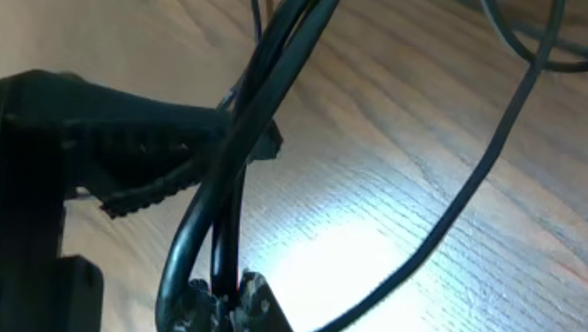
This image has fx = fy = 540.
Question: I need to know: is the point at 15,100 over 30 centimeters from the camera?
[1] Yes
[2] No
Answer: [2]

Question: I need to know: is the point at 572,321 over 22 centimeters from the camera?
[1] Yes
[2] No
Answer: [1]

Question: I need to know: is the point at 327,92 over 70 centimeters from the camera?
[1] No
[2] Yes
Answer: [1]

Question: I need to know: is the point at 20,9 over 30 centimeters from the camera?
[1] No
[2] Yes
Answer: [2]

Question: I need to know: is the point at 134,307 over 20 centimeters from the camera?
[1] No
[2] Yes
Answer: [2]

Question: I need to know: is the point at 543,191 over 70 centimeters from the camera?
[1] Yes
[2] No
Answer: [2]

